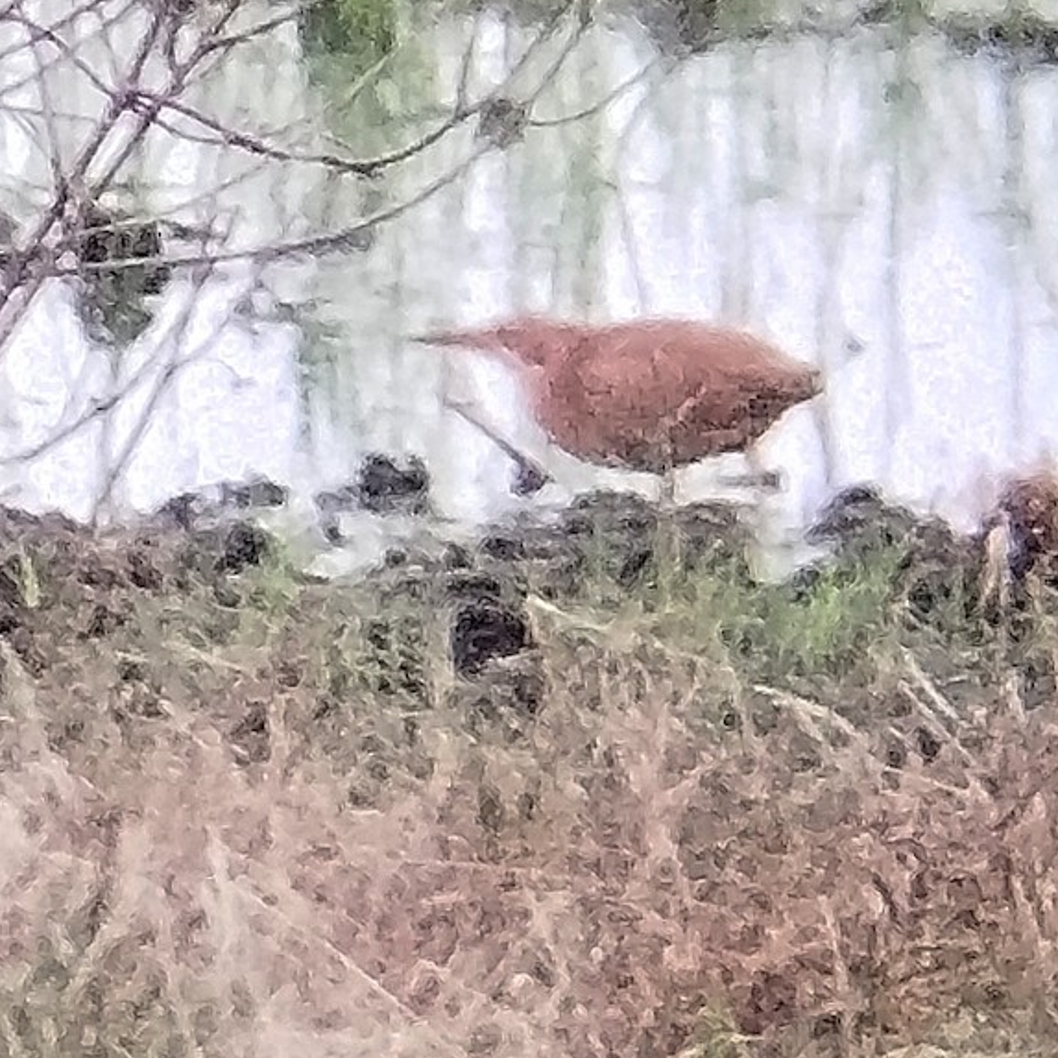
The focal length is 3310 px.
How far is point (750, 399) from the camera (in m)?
2.789
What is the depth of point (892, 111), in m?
2.946
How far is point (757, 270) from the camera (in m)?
2.842
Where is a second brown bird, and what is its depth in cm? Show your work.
Pixel: (645, 386)
Opposite edges: (423, 342), (813, 396)
Apparent span = √((813 − 423)² + (396 − 342)²) = 394 px
Actual span ≈ 33.0 cm
Depth = focal length × actual span ÷ apparent span = 3310 × 33.0 ÷ 394 = 277.2 cm
